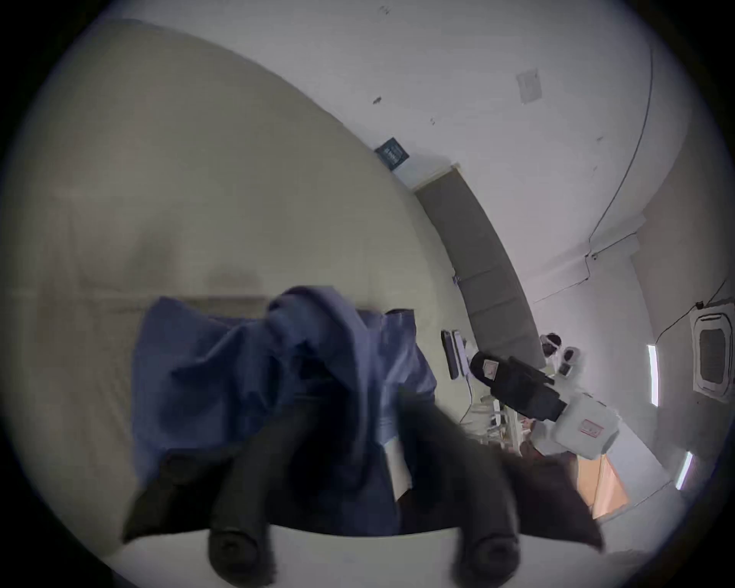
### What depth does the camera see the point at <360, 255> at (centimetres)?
About 38.7 centimeters

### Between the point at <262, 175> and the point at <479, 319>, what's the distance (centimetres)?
About 92.3 centimeters

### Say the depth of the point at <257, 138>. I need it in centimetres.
About 26.7 centimeters

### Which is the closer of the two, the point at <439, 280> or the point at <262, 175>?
The point at <262, 175>

